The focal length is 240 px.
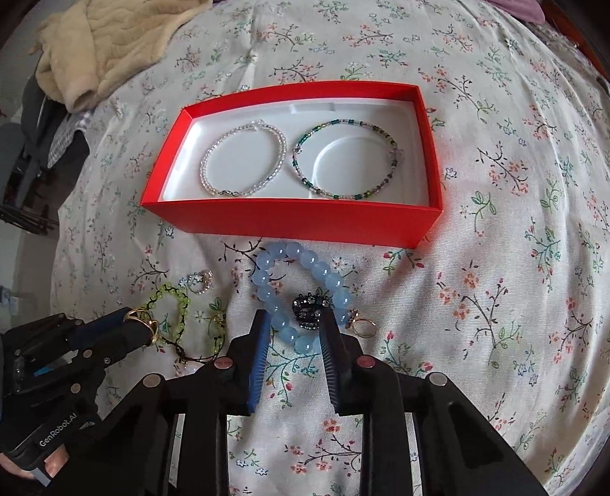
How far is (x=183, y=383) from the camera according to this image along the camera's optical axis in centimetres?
6.6

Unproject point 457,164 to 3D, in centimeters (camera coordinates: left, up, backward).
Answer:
(-11.6, 6.4, -14.9)

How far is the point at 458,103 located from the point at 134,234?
0.341 m

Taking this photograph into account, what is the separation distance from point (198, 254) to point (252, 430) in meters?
0.142

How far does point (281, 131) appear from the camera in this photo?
15.2 cm

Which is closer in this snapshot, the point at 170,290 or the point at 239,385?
the point at 239,385

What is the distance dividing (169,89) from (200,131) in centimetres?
21.1

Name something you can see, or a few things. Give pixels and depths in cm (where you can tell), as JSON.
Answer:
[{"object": "blue bracelet", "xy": [299, 293]}, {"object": "red box", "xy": [296, 222], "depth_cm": 13.6}]

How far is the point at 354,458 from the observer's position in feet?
0.380

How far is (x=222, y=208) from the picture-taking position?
12.9 centimetres

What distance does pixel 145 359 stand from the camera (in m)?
0.167

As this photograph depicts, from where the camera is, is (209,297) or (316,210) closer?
(316,210)

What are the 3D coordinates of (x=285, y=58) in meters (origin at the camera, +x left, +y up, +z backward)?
(0.020, 0.220, -0.216)

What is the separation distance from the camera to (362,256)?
0.154 meters

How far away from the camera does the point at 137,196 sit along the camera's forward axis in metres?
0.216

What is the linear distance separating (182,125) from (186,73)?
8.78 inches

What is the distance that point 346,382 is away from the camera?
0.229 ft

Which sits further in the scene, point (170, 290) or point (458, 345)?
point (170, 290)
